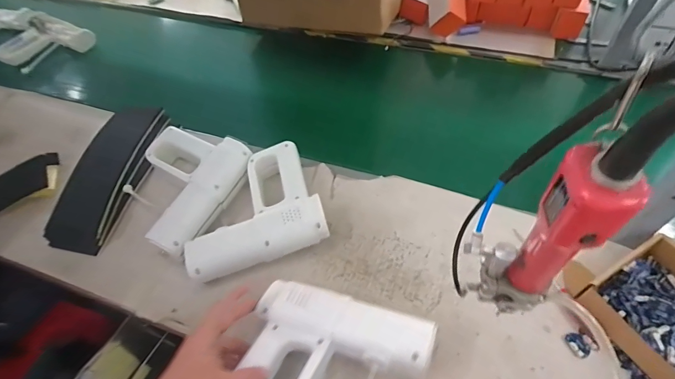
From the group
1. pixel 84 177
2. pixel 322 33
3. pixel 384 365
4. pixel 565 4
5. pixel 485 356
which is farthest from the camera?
pixel 322 33

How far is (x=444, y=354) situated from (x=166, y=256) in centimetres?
42.3

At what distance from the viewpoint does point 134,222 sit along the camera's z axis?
0.646 m

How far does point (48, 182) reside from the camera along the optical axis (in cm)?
67.8

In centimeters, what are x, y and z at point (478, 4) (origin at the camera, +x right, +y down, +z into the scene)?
(33.8, -44.5, 89.5)

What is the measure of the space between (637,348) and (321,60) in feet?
2.978

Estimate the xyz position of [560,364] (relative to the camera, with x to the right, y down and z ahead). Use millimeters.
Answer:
(273, 215, 457)

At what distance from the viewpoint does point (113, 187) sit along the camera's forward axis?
2.101ft

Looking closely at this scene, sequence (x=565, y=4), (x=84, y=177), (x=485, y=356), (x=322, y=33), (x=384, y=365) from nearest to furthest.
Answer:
(x=384, y=365), (x=485, y=356), (x=84, y=177), (x=565, y=4), (x=322, y=33)

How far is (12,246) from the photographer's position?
62.6cm

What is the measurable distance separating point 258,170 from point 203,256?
171 millimetres

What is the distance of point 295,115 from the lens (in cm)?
107.3

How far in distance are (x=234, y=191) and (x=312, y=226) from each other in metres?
0.167

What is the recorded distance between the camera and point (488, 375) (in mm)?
466

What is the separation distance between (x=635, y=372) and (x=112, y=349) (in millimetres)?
954

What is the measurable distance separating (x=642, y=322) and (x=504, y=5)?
29.29 inches

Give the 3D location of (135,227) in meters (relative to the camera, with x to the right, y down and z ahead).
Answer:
(-0.349, 0.067, 0.646)

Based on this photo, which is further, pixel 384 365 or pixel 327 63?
pixel 327 63

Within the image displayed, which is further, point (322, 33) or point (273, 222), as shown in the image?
point (322, 33)

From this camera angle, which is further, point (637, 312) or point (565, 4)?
point (565, 4)

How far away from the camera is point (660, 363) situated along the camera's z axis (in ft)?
1.387

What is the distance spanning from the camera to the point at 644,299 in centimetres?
46.1

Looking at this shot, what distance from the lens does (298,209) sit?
553mm
